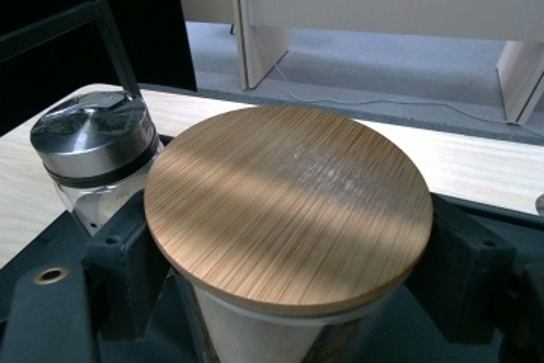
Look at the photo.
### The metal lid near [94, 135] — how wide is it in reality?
0.051 meters

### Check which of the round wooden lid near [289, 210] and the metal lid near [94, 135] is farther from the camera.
the metal lid

